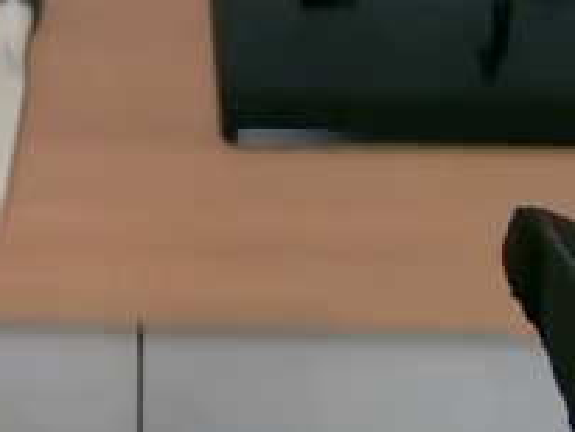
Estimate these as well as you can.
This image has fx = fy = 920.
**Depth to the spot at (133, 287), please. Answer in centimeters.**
Roughly 36.7 cm from the viewpoint.

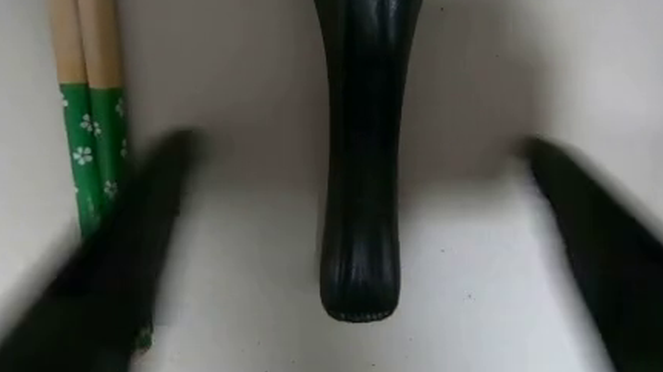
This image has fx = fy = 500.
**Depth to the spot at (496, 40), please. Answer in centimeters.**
Roughly 13.9 cm from the viewpoint.

